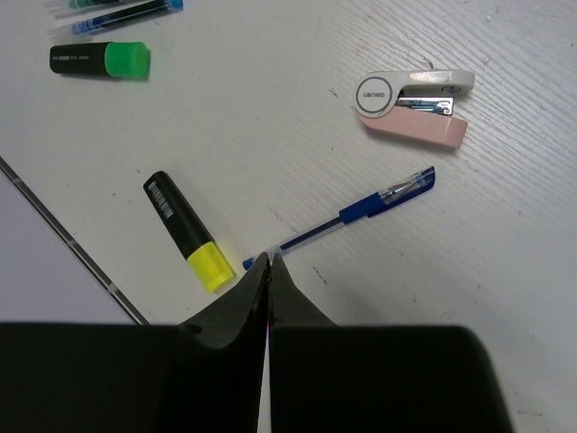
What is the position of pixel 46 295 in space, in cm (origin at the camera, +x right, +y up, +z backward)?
(-24.6, -8.0, -37.0)

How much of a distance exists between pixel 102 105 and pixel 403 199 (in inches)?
10.56

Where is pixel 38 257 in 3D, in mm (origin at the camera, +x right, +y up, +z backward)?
(-253, -42, -370)

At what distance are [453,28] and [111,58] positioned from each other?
25.2cm

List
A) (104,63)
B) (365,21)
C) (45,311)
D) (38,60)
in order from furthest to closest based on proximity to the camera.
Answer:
1. (45,311)
2. (38,60)
3. (104,63)
4. (365,21)

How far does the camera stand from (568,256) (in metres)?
0.209

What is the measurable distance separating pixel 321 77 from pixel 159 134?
14.1 cm

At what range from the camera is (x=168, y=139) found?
0.302m

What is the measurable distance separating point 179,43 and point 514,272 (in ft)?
0.940

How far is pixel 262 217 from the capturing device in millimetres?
277

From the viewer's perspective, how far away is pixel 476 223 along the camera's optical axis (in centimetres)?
22.5

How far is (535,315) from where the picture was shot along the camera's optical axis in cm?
21.7

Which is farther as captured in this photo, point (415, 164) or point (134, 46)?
point (134, 46)

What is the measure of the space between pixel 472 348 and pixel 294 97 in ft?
0.809

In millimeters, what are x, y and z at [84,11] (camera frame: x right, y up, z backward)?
(-178, 179, -323)

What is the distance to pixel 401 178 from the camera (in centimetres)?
23.9

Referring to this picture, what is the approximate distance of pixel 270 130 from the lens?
269 mm

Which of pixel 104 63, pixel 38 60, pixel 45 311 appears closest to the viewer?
pixel 104 63

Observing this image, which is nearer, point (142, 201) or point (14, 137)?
point (142, 201)

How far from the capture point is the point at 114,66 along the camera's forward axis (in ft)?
0.976

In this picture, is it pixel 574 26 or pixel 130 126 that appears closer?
pixel 574 26

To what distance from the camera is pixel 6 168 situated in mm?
380
